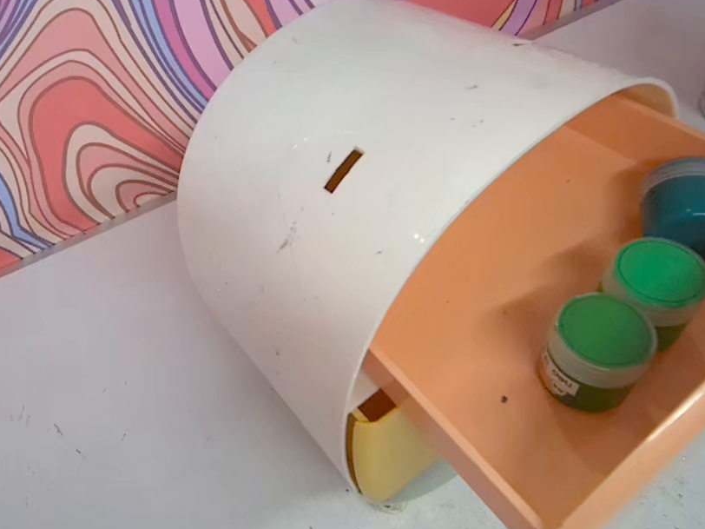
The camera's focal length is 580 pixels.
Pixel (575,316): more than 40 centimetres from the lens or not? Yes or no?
no
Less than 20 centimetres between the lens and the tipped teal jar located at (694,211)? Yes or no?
no
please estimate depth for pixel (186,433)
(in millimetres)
That's 453 millimetres.
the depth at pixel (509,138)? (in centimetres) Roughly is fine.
Estimated at 26 centimetres.
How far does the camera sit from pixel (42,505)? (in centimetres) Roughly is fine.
Around 42 centimetres.
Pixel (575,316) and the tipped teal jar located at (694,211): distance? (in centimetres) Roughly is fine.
Just about 9 centimetres.
